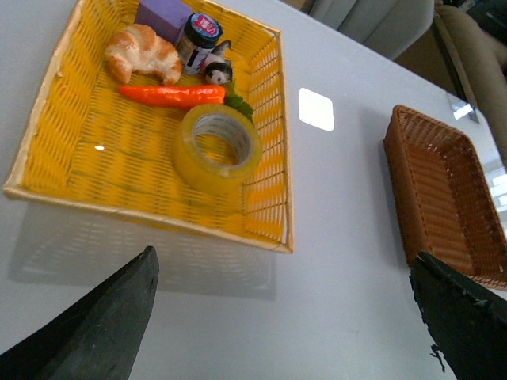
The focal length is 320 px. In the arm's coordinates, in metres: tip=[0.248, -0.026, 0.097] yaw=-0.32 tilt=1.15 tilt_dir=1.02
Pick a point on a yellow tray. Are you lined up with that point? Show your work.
Yellow tray: pixel (127, 180)
Going straight down, the gripper lands at: (130, 348)
Error right in the image ≈ -0.043 m
Error up in the image ≈ 0.172 m
Image right, in the arm's axes = (cos(yaw), sin(yaw)) = (cos(-0.32), sin(-0.32)) = (0.949, -0.315)
Image up, in the arm's axes = (-sin(yaw), cos(yaw)) = (0.315, 0.949)
Move = error right × image right + error up × image up = -0.043 × (0.949, -0.315) + 0.172 × (0.315, 0.949) = (0.013, 0.177) m
Target = tip + move = (0.248, -0.026) + (0.013, 0.177) = (0.261, 0.151) m
Distance to move = √(0.013² + 0.177²) = 0.177 m
Lined up (within 0.02 m)? 0.177 ≥ 0.02, so no
